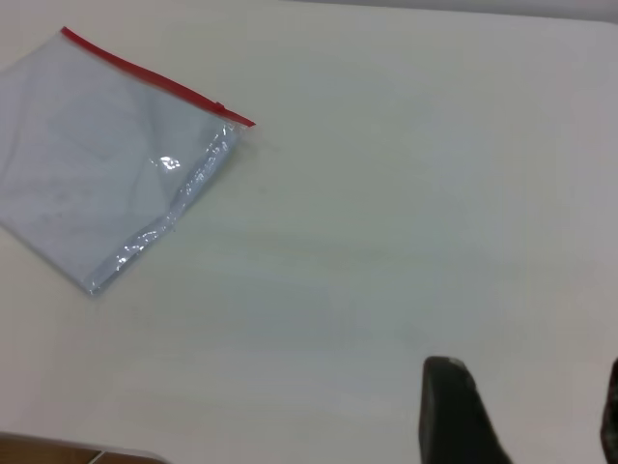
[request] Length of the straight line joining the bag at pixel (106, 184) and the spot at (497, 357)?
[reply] 412 millimeters
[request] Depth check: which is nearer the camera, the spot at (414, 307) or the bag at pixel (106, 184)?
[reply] the spot at (414, 307)
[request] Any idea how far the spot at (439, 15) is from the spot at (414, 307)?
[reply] 406 millimeters
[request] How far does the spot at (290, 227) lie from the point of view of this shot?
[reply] 570 millimeters
